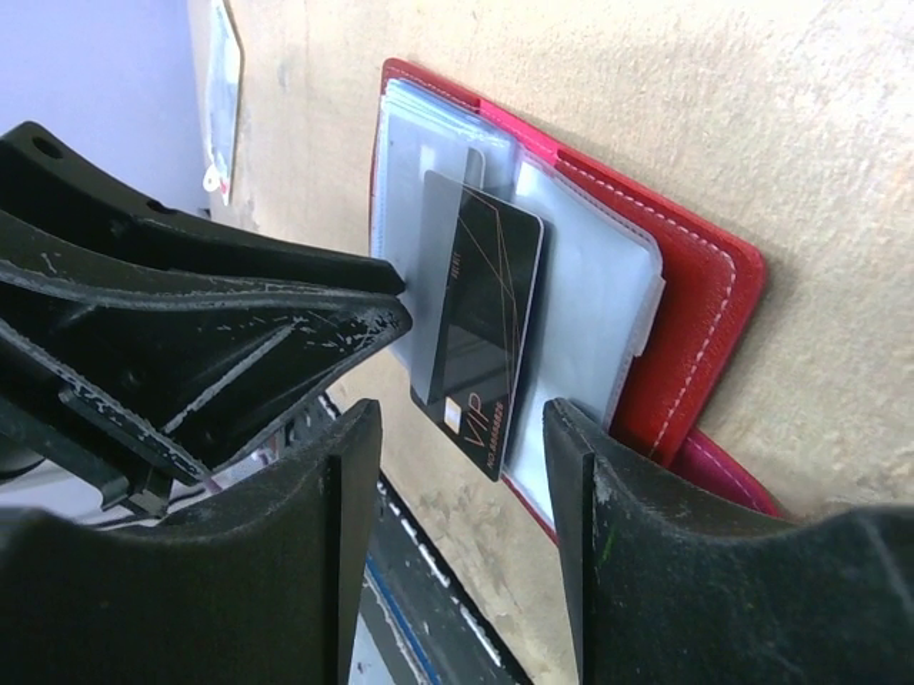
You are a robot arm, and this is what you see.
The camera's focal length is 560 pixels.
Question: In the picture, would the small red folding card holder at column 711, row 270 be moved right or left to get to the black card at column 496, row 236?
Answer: left

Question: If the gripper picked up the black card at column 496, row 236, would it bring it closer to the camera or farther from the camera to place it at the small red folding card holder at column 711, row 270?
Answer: closer

